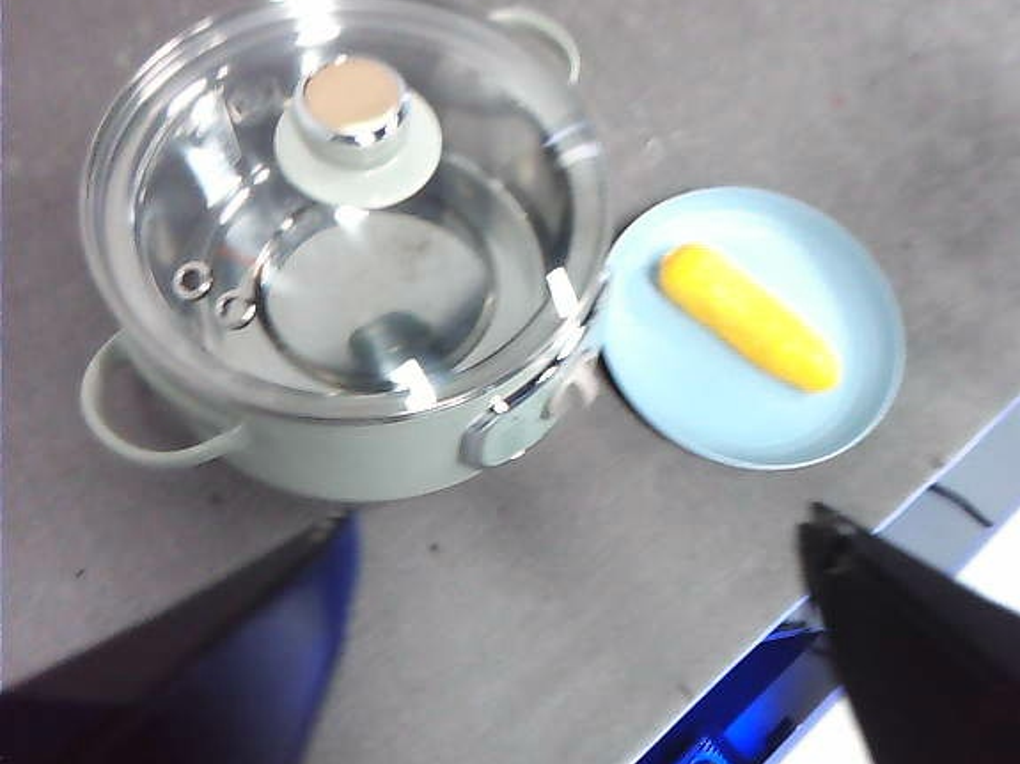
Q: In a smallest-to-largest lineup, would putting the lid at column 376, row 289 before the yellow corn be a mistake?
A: yes
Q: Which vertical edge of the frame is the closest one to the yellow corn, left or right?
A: right
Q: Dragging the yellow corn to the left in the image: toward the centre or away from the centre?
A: toward the centre
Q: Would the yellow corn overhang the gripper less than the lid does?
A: yes
